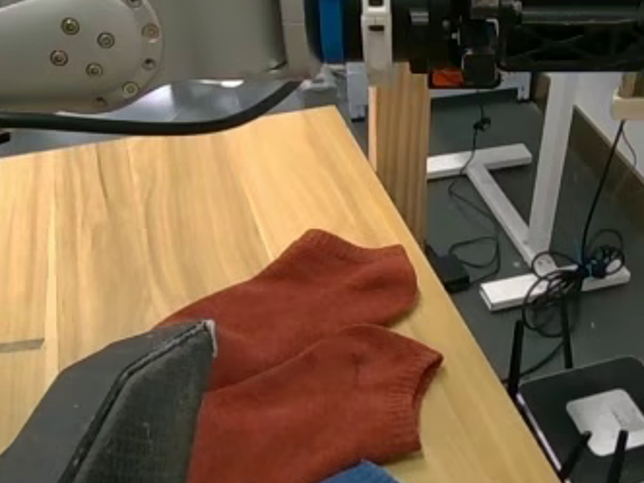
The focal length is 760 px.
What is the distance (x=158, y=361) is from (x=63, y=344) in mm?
415

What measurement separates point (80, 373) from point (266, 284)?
0.422 metres

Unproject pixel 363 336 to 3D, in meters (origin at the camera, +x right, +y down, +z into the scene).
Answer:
(0.026, 0.057, 0.455)

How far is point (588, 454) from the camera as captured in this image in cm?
104.5

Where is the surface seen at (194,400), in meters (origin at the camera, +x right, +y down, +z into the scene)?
(-0.016, 0.021, 0.100)

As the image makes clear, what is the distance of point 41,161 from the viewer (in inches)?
25.44

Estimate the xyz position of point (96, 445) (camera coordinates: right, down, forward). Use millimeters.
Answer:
(-20, 19, 71)

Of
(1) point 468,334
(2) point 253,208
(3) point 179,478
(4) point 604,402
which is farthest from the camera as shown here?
(4) point 604,402

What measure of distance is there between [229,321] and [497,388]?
0.165 metres

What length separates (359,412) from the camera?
41.0 cm

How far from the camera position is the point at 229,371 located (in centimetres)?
44.2

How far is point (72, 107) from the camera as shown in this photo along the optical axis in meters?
0.289

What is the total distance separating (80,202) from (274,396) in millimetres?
256

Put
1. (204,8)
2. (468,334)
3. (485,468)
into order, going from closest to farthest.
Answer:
(204,8), (485,468), (468,334)

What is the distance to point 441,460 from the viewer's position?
39.3cm

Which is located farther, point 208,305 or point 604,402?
point 604,402

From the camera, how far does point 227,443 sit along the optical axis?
39.6cm

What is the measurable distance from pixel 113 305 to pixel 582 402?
2.746 feet

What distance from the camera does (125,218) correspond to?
57.7 centimetres

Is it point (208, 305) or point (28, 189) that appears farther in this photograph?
point (28, 189)

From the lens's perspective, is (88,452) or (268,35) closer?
(88,452)

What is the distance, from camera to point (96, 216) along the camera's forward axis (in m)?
0.580

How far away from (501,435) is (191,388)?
339mm
